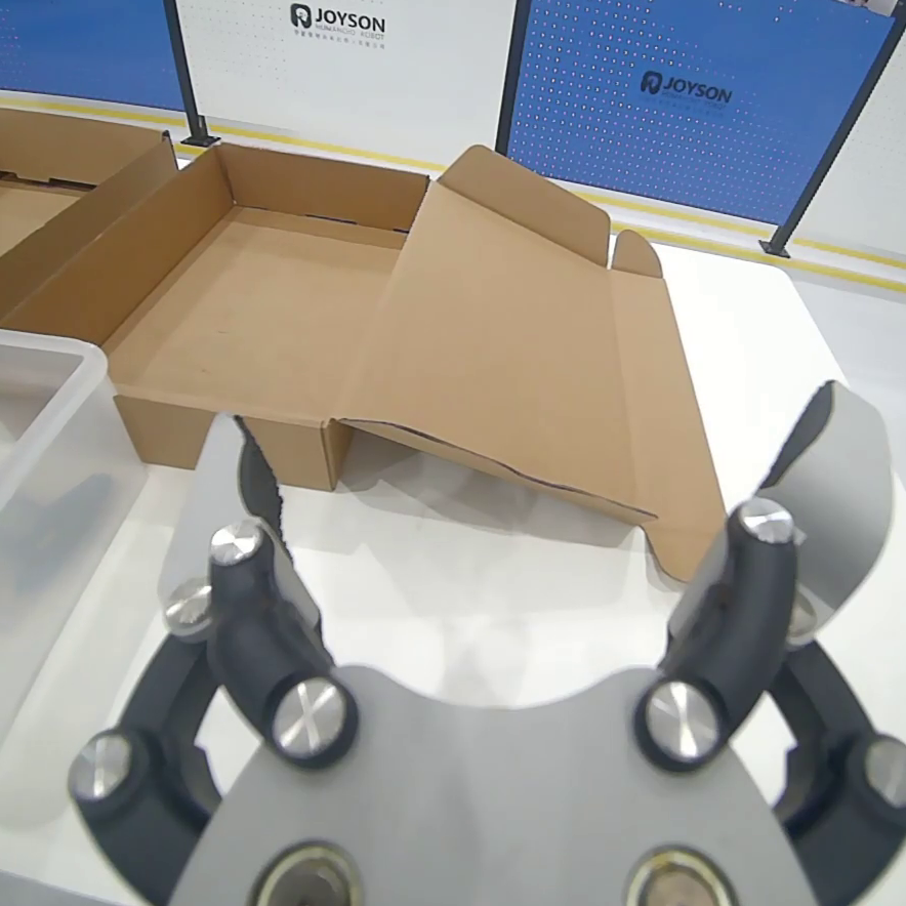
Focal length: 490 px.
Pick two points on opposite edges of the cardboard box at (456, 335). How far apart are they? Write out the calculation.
Real size ≈ 48.2 cm
Endpoints: (79, 252), (691, 387)
Apparent size = √((691 - 79)² + (387 - 252)²) = 627 px
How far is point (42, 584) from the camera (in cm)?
21.2
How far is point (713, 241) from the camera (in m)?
2.31
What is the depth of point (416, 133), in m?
2.28
